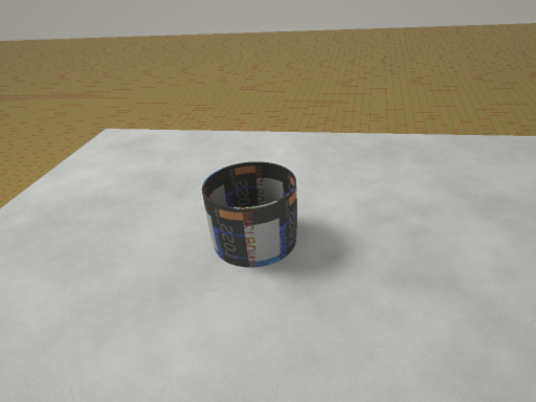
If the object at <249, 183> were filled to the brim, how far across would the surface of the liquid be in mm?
about 54mm

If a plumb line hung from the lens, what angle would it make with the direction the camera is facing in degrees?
about 58 degrees

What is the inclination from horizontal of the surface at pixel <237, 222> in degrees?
about 90 degrees

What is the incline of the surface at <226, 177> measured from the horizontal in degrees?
about 90 degrees

